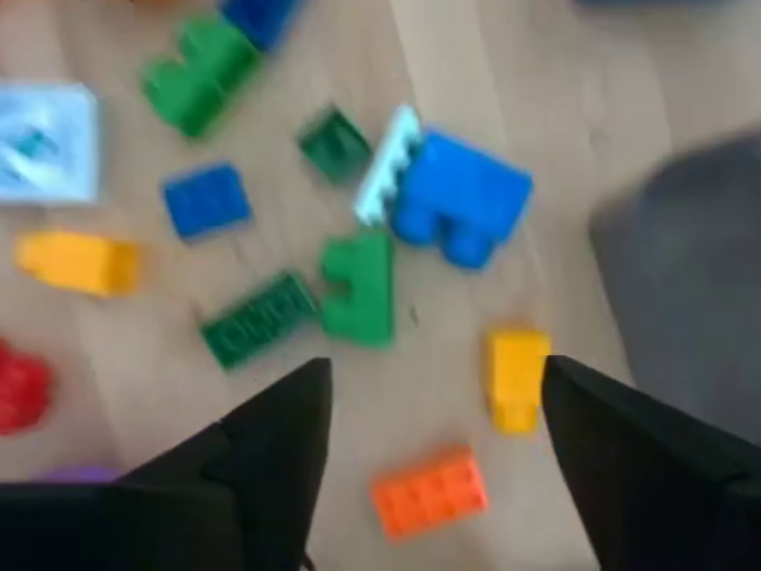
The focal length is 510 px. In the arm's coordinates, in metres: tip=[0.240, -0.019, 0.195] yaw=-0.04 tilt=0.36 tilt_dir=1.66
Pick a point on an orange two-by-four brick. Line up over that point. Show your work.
Orange two-by-four brick: pixel (432, 494)
Going straight down, the gripper lands at: (419, 319)
Gap right in the image ≈ 0.008 m
Gap up in the image ≈ -0.097 m
Image right, in the arm's axes = (cos(yaw), sin(yaw)) = (cos(-0.04), sin(-0.04)) = (0.999, -0.040)
Image up, in the arm's axes = (-sin(yaw), cos(yaw)) = (0.040, 0.999)
Move = gap right · image right + gap up · image up = 0.008 · (0.999, -0.040) + (-0.097) · (0.040, 0.999) = (0.004, -0.097) m
Target = tip + move = (0.240, -0.019) + (0.004, -0.097) = (0.244, -0.116) m
Distance to move = √(0.004² + (-0.097)²) = 0.097 m
Lined up to begin with (within 0.02 m)? 0.097 ≥ 0.02, so no
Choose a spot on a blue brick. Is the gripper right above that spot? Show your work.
Blue brick: pixel (205, 195)
Going straight down, the gripper lands at: (419, 319)
Gap right in the image ≈ -0.121 m
Gap up in the image ≈ 0.070 m
Image right, in the arm's axes = (cos(yaw), sin(yaw)) = (cos(-0.04), sin(-0.04)) = (0.999, -0.040)
Image up, in the arm's axes = (-sin(yaw), cos(yaw)) = (0.040, 0.999)
Move = gap right · image right + gap up · image up = -0.121 · (0.999, -0.040) + 0.070 · (0.040, 0.999) = (-0.118, 0.075) m
Target = tip + move = (0.240, -0.019) + (-0.118, 0.075) = (0.122, 0.056) m
Distance to move = √((-0.118)² + 0.075²) = 0.140 m
Lined up (within 0.02 m)? 0.140 ≥ 0.02, so no
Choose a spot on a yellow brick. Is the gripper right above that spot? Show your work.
Yellow brick: pixel (83, 262)
Going straight down, the gripper lands at: (419, 319)
Gap right in the image ≈ -0.183 m
Gap up in the image ≈ 0.032 m
Image right, in the arm's axes = (cos(yaw), sin(yaw)) = (cos(-0.04), sin(-0.04)) = (0.999, -0.040)
Image up, in the arm's axes = (-sin(yaw), cos(yaw)) = (0.040, 0.999)
Move = gap right · image right + gap up · image up = -0.183 · (0.999, -0.040) + 0.032 · (0.040, 0.999) = (-0.182, 0.039) m
Target = tip + move = (0.240, -0.019) + (-0.182, 0.039) = (0.058, 0.020) m
Distance to move = √((-0.182)² + 0.039²) = 0.186 m
Lined up (within 0.02 m)? 0.186 ≥ 0.02, so no
